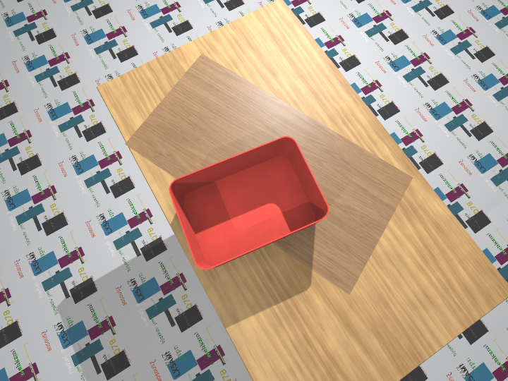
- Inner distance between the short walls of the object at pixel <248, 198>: 24.3 centimetres
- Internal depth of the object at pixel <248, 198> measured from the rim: 9.4 centimetres
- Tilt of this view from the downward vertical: 14 deg
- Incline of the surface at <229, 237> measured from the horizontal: 0 deg
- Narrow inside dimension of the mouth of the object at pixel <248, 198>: 16.4 centimetres
